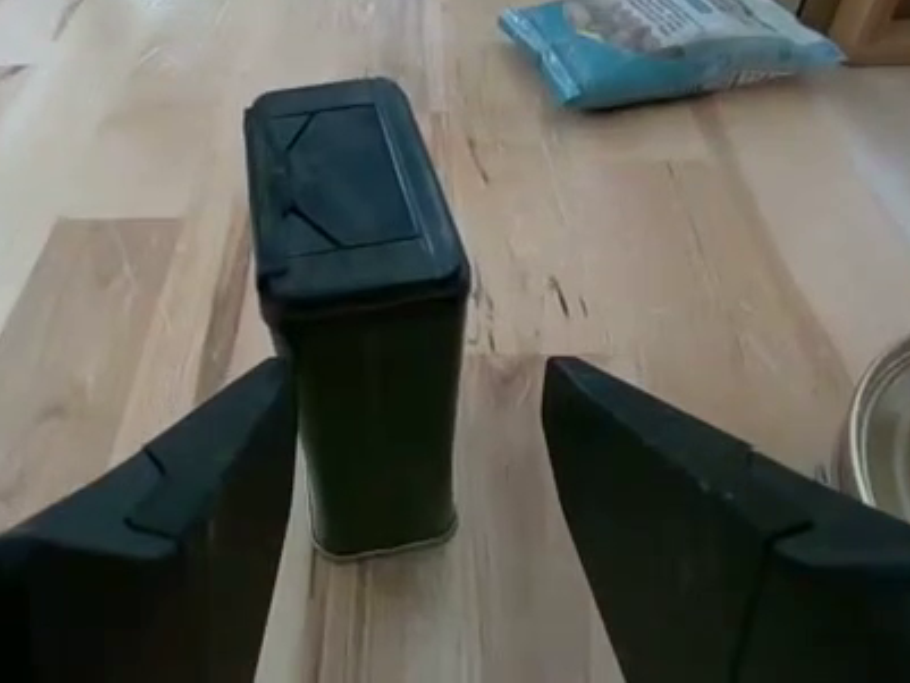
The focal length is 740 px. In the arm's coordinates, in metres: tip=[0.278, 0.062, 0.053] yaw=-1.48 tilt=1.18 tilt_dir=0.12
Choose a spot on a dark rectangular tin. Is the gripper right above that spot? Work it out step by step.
Dark rectangular tin: at (359, 321)
Going straight down, the gripper lands at: (430, 600)
Error right in the image ≈ -0.010 m
Error up in the image ≈ 0.005 m
Image right, in the arm's axes = (cos(yaw), sin(yaw)) = (cos(-1.48), sin(-1.48)) = (0.091, -0.996)
Image up, in the arm's axes = (-sin(yaw), cos(yaw)) = (0.996, 0.091)
Move = error right × image right + error up × image up = -0.010 × (0.091, -0.996) + 0.005 × (0.996, 0.091) = (0.004, 0.010) m
Goal = tip + move = (0.278, 0.062) + (0.004, 0.010) = (0.282, 0.072) m
Length of the move = √(0.004² + 0.010²) = 0.011 m
Lined up (within 0.02 m)? 0.011 < 0.02, so yes
